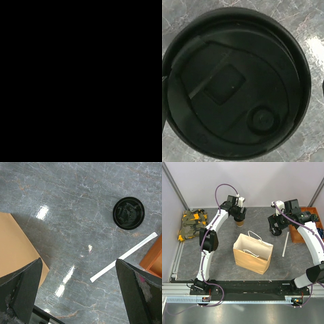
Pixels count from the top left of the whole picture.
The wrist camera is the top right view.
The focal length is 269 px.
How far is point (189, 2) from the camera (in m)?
0.239
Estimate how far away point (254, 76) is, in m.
0.144
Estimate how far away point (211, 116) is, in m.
0.147
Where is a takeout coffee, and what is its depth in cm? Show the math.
Pixel: (231, 79)
Opposite edges: (223, 9), (249, 157)
Apparent size = √((249 − 223)² + (157 − 9)²) = 150 px
Real size ≈ 8.5 cm
Depth = focal length × real size ÷ apparent size = 269 × 8.5 ÷ 150 = 15.2 cm
